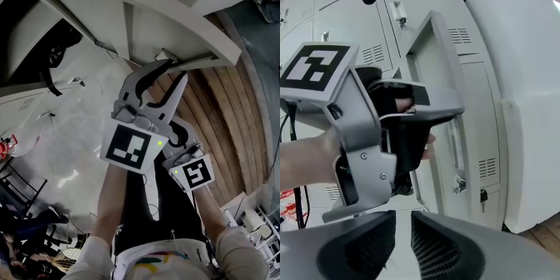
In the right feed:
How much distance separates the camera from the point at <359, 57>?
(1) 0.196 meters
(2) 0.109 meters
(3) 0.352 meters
3
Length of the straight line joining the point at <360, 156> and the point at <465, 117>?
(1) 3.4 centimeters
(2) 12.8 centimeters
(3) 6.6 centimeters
2
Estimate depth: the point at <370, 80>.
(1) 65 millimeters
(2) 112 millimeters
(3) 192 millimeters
2
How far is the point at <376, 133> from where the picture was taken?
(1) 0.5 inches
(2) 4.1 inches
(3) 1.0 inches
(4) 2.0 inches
2
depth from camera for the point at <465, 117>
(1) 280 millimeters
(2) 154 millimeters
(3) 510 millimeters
2
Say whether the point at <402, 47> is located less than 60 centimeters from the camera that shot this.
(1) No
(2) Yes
2
